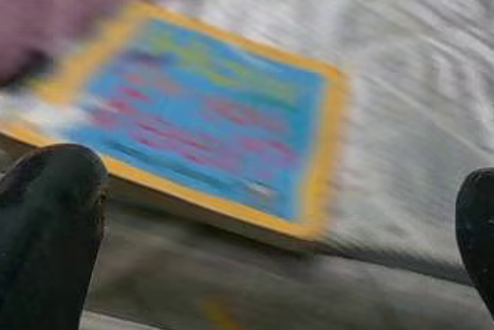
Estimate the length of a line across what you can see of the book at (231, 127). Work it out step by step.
Actual span ≈ 16.5 cm
Endpoints: (55, 67), (336, 163)
Span in the image = √((336 − 55)² + (163 − 67)²) = 297 px
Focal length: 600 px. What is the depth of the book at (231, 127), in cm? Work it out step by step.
Distance = focal length × actual span ÷ span in the image = 600 × 16.5 ÷ 297 = 33.3 cm
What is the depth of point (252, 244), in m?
0.283
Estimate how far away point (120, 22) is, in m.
0.396
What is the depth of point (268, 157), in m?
0.320
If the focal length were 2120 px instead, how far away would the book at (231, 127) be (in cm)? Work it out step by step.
Distance = focal length × actual span ÷ span in the image = 2120 × 16.5 ÷ 297 = 117.8 cm
